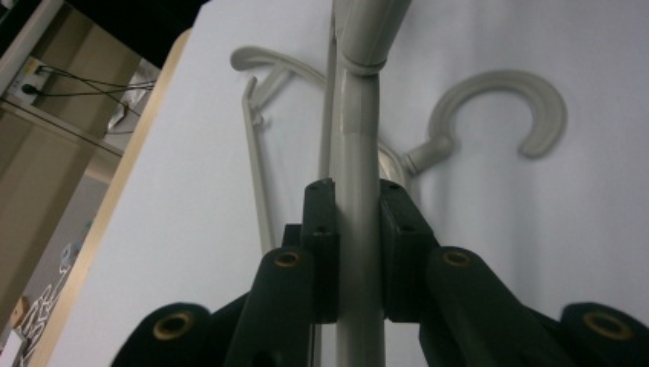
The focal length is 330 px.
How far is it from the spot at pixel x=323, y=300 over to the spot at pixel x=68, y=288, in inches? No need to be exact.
18 in.
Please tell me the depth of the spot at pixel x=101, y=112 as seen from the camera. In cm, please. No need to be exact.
135 cm.
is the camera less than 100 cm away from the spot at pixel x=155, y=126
Yep.
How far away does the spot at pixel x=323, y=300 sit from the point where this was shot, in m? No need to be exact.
0.08 m.
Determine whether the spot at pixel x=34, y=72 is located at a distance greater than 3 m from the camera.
Nope.
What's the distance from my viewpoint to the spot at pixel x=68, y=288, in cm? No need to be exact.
40 cm.
